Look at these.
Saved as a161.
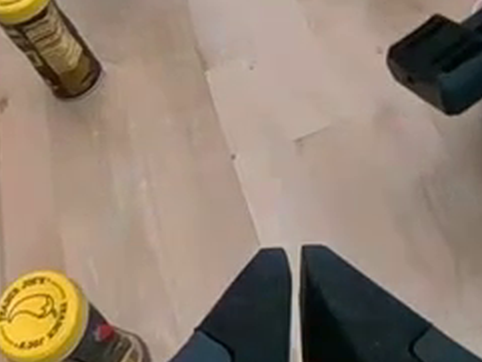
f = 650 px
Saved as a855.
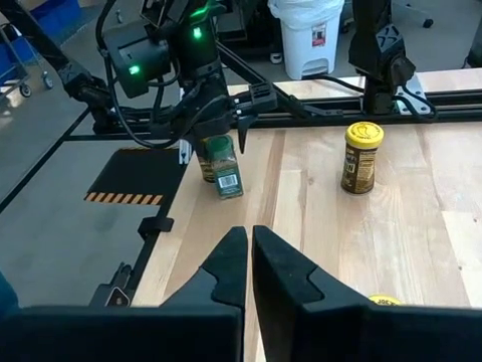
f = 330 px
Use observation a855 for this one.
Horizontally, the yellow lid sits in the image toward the right.
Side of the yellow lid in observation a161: left.
